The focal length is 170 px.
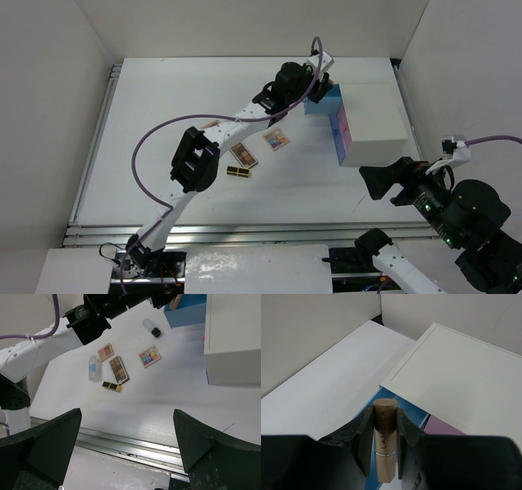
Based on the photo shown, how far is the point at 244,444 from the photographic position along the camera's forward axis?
72 millimetres

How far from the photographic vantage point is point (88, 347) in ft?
2.641

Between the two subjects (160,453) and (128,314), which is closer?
(160,453)

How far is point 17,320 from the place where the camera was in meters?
0.836

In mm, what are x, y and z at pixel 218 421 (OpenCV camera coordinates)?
(232, 79, 431)

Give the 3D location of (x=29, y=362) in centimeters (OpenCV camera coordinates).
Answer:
(-21.9, -6.3, 35.9)

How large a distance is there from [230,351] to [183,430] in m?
0.285

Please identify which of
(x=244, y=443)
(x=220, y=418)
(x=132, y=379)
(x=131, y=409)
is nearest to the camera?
(x=244, y=443)

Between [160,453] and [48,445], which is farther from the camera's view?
[160,453]

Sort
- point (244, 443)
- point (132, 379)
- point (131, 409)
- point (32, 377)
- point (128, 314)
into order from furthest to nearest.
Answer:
point (32, 377)
point (128, 314)
point (132, 379)
point (131, 409)
point (244, 443)

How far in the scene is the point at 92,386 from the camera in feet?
2.277

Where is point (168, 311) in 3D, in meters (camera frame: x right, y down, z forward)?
(0.104, -0.221, 0.454)

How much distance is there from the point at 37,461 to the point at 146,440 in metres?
0.446

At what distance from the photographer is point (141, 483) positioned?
1.500 ft

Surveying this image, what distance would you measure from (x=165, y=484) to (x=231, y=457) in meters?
0.429

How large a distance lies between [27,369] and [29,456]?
350mm

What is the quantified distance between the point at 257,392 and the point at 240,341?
0.173 meters

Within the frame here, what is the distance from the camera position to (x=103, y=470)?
1.712 ft

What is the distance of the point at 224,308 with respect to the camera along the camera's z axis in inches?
14.46

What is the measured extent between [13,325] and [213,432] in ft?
3.362

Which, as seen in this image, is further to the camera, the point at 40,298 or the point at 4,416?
the point at 40,298

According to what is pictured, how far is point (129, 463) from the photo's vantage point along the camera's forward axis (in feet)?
1.615

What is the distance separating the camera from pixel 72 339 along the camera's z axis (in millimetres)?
363
